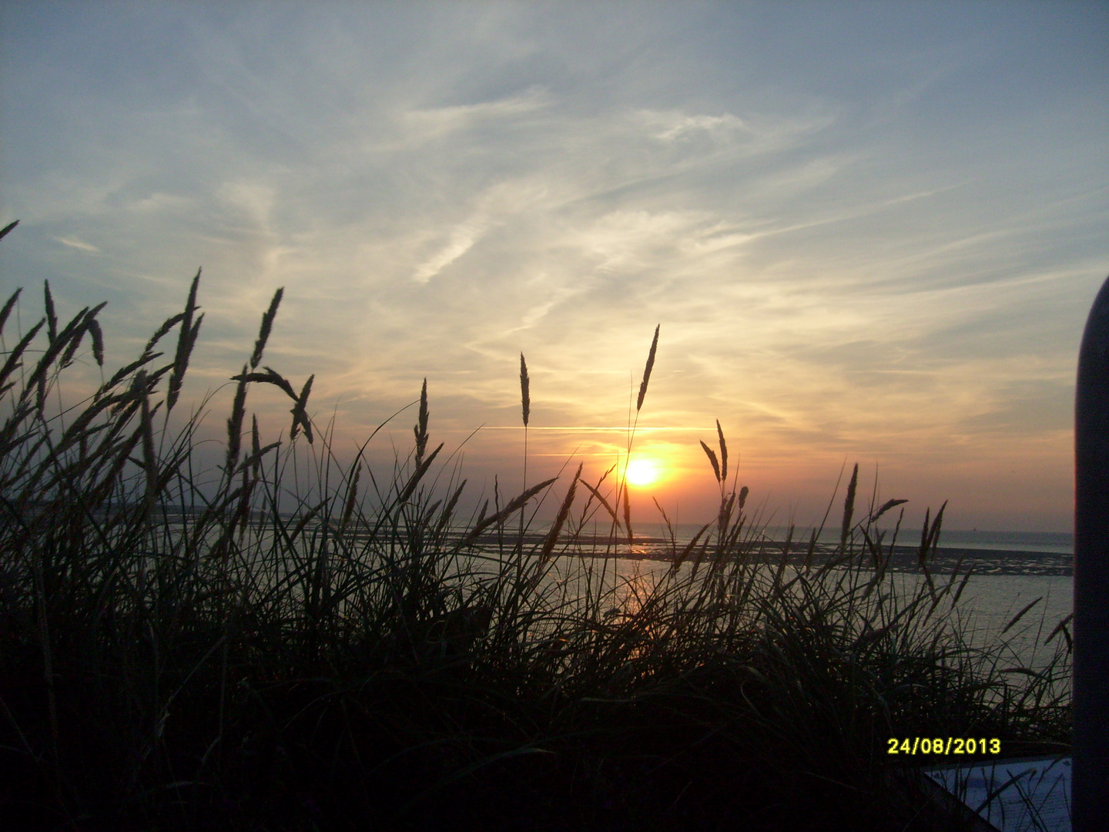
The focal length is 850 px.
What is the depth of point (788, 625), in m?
1.016
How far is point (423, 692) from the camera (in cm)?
89.0
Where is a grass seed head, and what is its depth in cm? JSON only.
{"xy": [648, 368], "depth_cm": 130.6}
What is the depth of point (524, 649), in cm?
102.7
